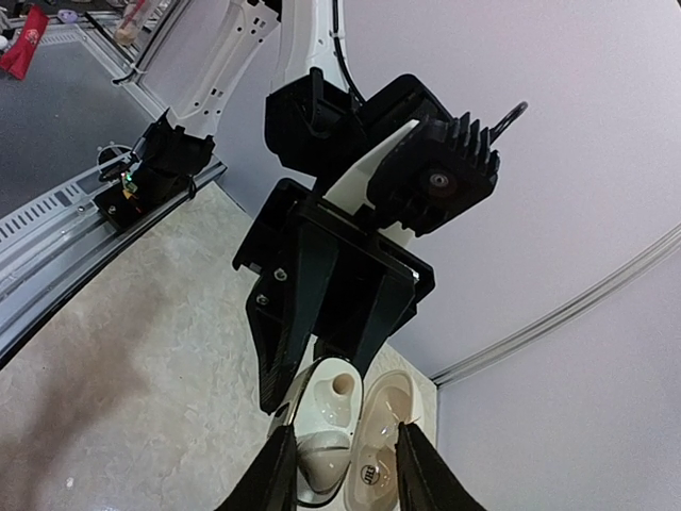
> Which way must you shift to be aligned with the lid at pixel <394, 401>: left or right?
Right
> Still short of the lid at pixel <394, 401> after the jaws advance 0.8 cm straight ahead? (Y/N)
Y
